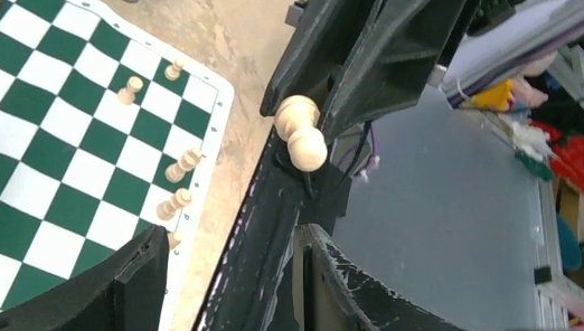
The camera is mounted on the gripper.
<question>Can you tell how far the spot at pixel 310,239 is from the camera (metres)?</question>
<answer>About 0.134 m from the camera.</answer>
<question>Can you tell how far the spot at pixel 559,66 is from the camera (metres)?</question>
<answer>About 1.289 m from the camera.</answer>
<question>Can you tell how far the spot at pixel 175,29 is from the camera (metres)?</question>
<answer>About 0.547 m from the camera.</answer>
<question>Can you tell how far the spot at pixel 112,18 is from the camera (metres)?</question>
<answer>About 0.496 m from the camera.</answer>
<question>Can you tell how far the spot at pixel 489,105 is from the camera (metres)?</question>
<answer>About 0.898 m from the camera.</answer>
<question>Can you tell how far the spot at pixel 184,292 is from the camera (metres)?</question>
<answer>About 0.427 m from the camera.</answer>
